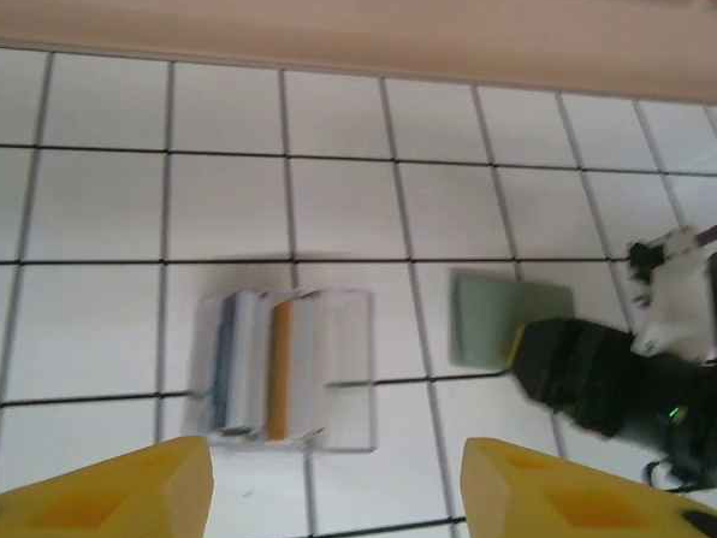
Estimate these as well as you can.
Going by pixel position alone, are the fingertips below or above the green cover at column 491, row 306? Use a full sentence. In the image, the fingertips are below the green cover at column 491, row 306.
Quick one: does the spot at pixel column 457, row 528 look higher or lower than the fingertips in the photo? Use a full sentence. The spot at pixel column 457, row 528 is lower in the photo.
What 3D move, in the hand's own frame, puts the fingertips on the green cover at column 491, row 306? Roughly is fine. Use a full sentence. It's 5 inches to the right, 5 inches down and 11 inches forward.
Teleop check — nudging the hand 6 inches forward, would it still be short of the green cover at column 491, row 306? Yes.
